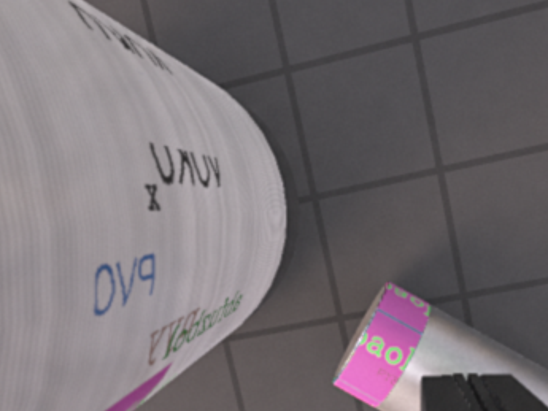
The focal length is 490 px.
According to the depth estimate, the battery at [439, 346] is 92 mm from the camera.
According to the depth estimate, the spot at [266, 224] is 92 mm from the camera.
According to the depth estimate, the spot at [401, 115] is 116 mm from the camera.
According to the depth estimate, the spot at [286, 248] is 113 mm from the camera.
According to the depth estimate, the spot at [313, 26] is 121 mm from the camera.
